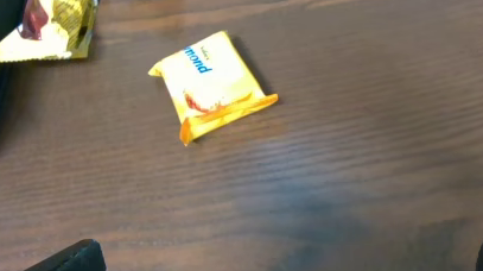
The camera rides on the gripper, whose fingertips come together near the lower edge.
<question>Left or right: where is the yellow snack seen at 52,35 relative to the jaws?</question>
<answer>Left.</answer>
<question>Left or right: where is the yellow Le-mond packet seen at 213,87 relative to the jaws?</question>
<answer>Left.</answer>
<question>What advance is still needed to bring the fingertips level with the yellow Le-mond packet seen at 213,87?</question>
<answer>Roughly 5.8 in.</answer>
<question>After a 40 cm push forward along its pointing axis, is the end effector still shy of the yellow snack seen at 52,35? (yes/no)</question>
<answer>No.</answer>
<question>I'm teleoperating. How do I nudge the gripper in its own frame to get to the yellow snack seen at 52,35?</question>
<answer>Left: 6.3 in, up: 0.8 in, forward: 7.5 in.</answer>
